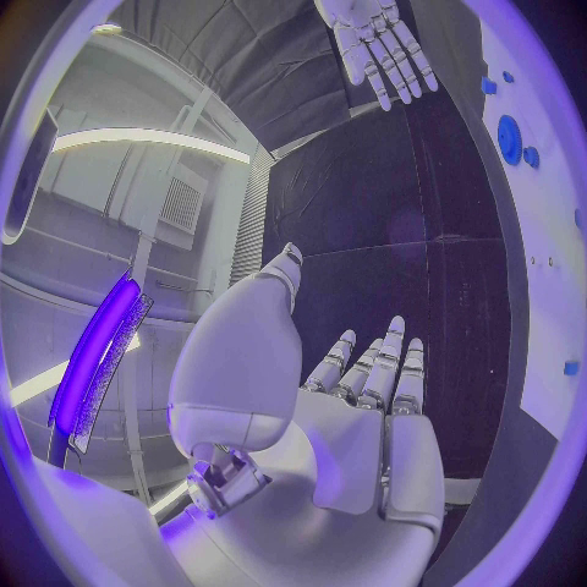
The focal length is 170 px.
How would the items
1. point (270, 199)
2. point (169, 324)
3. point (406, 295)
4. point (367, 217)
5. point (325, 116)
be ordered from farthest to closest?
point (169, 324) > point (270, 199) > point (325, 116) > point (367, 217) > point (406, 295)

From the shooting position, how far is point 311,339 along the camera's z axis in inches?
33.49

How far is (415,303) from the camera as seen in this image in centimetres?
55.9

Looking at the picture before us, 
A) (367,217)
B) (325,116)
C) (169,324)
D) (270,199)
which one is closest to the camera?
(367,217)

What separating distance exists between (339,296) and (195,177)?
2.107 metres

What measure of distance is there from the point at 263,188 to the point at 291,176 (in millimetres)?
369

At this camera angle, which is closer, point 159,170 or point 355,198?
point 355,198

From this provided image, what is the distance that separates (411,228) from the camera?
59.9cm

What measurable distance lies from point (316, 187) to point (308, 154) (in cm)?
28.0

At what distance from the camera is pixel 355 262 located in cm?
75.4

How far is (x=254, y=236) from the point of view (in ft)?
4.368

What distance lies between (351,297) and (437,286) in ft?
1.238

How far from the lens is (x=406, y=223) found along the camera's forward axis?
614 mm

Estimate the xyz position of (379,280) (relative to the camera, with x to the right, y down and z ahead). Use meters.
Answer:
(0.367, -0.048, 0.670)

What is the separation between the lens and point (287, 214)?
1.085 m

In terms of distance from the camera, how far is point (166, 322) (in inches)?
58.29

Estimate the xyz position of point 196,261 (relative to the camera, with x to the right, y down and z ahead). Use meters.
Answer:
(-1.289, -0.343, 1.898)

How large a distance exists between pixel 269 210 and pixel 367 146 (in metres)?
0.788

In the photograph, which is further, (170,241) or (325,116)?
(170,241)

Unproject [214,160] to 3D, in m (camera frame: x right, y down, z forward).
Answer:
(-1.118, -1.468, 1.838)

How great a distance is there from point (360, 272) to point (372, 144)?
612 millimetres

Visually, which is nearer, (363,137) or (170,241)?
(363,137)

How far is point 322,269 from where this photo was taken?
867 millimetres
